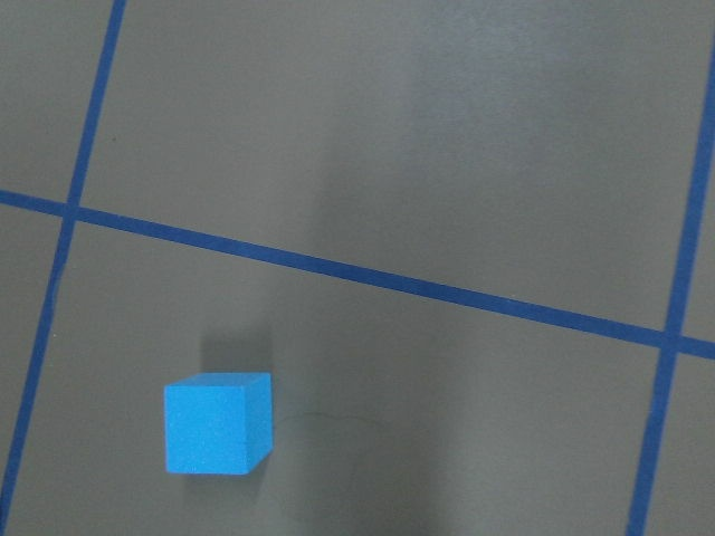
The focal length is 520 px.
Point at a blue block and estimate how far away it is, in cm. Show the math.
Position in the image: (217, 412)
Edge pixels: (165, 423), (272, 423)
Span in the image = 272 - 165 = 107 px
Physical span ~ 6.5 cm
Distance = focal length * physical span / span in the image = 520 * 6.5 / 107 = 31.6 cm
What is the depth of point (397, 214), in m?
0.33
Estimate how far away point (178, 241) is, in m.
0.35
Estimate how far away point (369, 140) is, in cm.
33.9
